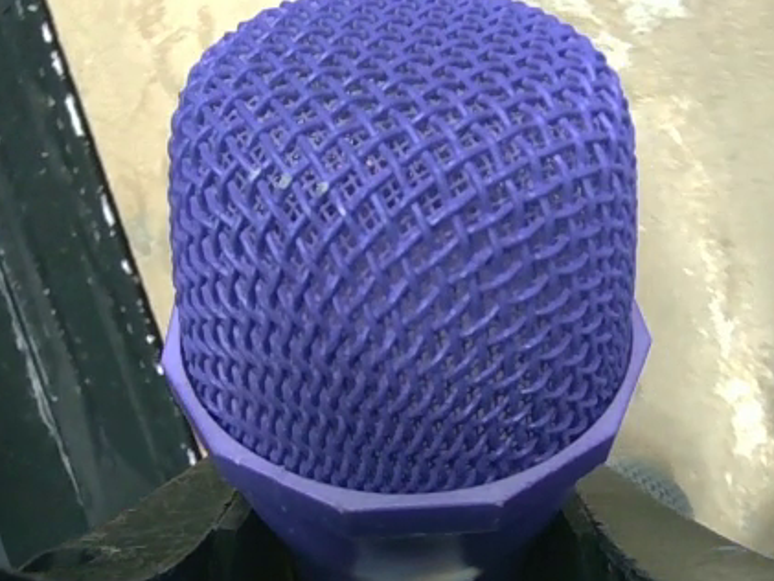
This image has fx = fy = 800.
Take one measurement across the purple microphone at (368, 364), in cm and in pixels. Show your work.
Physical size ≈ 4.9 cm
Opposite edges: (164, 364), (640, 364)
Size in the image = 640 − 164 = 476 px
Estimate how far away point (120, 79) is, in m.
0.340
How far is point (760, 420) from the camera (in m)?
0.302
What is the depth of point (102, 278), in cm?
35.3
